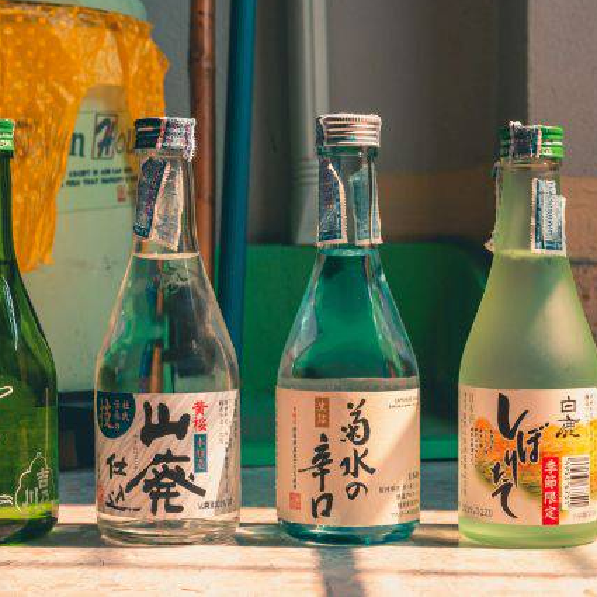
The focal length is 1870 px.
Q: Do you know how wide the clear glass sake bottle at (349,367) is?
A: The width across the clear glass sake bottle at (349,367) works out to 7 centimetres.
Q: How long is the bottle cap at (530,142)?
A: From one end to the other, the bottle cap at (530,142) is roughly 3 centimetres.
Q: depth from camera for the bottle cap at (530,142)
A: Measured from the camera, the bottle cap at (530,142) is 92 centimetres away.
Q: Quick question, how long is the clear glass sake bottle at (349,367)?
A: The object referred to as the clear glass sake bottle at (349,367) is roughly 21 centimetres long.
